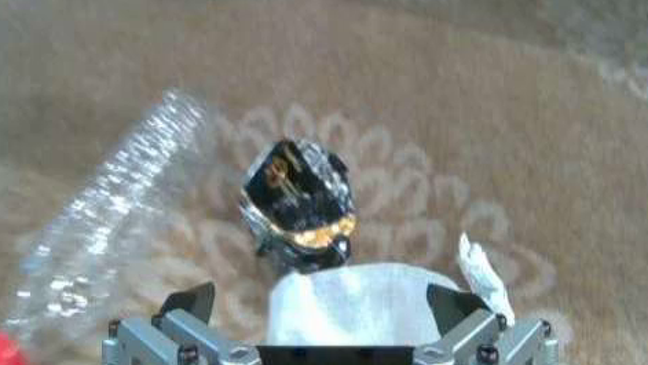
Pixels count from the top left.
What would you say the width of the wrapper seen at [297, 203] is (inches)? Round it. 4 in
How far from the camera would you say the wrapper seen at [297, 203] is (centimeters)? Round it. 36 cm
